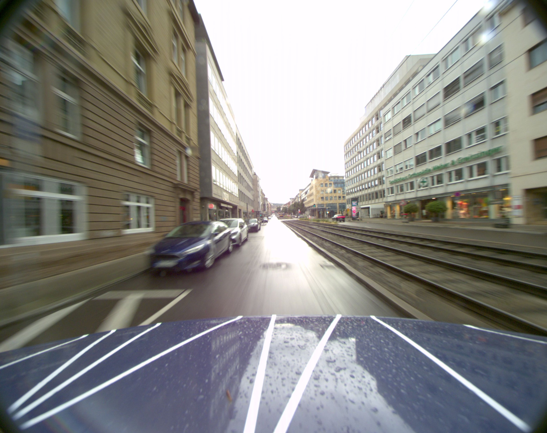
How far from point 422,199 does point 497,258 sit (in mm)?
23366

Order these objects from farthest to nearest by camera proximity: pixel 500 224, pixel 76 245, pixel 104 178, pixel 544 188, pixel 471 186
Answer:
pixel 471 186
pixel 500 224
pixel 544 188
pixel 104 178
pixel 76 245

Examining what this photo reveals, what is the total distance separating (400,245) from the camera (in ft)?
29.9

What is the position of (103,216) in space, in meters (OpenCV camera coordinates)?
(-6.12, -0.09, 6.86)

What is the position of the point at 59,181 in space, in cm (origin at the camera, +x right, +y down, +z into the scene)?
(-615, -106, 549)

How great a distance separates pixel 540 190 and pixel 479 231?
189 inches

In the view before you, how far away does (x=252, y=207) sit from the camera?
51.8 meters

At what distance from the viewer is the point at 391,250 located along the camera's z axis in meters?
8.29

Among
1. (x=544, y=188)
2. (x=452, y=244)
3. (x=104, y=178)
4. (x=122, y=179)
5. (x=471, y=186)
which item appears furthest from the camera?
(x=471, y=186)

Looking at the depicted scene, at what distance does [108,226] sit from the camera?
7.08 metres

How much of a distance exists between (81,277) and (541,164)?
84.4 feet

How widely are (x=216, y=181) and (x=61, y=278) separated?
15144 millimetres

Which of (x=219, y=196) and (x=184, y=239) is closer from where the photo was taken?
(x=184, y=239)

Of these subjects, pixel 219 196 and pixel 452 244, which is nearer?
pixel 452 244

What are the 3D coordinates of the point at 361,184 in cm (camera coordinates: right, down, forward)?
(2709, -1064, 5977)

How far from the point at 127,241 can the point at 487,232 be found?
864 inches

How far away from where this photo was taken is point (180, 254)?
522cm

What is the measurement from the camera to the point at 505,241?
981 centimetres

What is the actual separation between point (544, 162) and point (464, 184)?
7.32 meters

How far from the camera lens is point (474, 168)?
19229 millimetres

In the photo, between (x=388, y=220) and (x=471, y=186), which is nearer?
(x=471, y=186)

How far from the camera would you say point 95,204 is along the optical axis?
657 cm

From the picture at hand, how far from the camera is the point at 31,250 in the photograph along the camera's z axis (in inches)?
192
